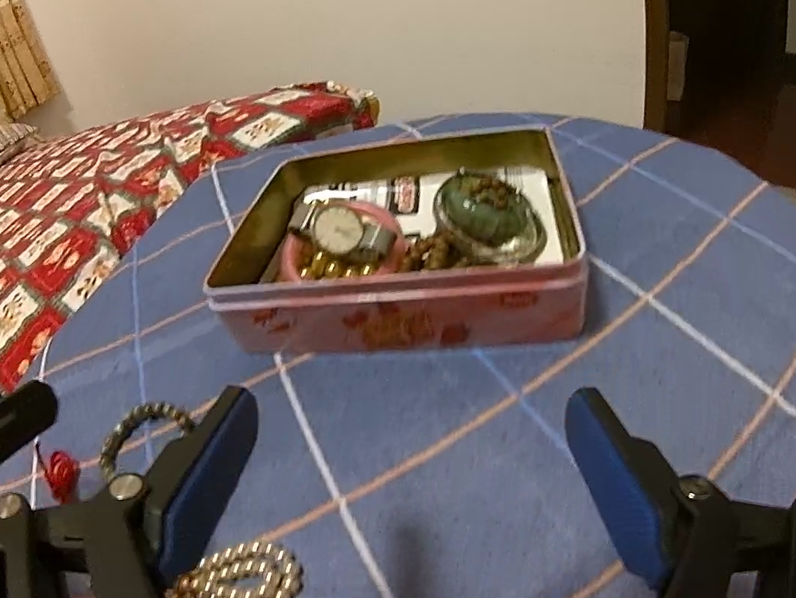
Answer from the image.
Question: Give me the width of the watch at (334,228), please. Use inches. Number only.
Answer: 1.3

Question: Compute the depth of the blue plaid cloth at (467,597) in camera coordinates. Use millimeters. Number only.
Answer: 134

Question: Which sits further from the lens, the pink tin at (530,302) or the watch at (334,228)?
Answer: watch

